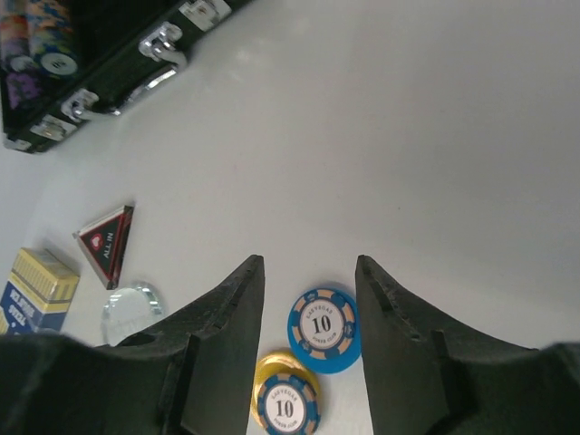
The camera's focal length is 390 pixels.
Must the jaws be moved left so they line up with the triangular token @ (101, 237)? yes
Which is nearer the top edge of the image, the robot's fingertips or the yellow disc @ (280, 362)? the robot's fingertips
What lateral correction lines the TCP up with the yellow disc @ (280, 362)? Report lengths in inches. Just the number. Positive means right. -0.8
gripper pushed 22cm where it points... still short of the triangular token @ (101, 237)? no
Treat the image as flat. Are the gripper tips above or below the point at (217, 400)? above
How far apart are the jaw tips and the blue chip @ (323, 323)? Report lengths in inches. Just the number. 3.6
